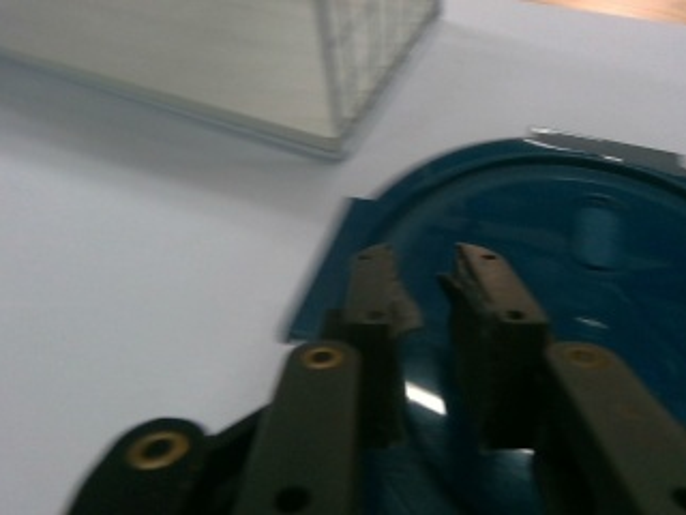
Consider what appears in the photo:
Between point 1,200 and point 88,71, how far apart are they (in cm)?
9.8

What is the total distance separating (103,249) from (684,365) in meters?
0.256

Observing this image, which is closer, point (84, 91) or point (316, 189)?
point (316, 189)

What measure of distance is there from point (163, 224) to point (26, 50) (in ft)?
0.616

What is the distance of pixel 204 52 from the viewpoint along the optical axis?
1.005 feet

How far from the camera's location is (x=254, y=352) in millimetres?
202

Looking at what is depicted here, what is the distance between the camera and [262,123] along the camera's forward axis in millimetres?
266

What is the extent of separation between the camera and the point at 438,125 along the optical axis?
0.875 ft

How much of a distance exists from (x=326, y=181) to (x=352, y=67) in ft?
0.269

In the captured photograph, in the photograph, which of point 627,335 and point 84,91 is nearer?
point 627,335

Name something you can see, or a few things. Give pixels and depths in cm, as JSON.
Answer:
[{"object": "dark blue round lid", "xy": [618, 267], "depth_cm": 16.0}]

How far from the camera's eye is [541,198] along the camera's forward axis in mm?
165

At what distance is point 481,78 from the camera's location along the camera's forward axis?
0.937 ft

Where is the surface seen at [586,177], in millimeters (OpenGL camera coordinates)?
(89, 30, -163)

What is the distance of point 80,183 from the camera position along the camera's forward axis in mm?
272

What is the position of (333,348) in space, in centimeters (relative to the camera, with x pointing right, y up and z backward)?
(-0.1, -1.4, -7.2)

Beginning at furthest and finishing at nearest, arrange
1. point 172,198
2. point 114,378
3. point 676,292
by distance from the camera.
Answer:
point 172,198 → point 114,378 → point 676,292

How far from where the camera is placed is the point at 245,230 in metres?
0.240
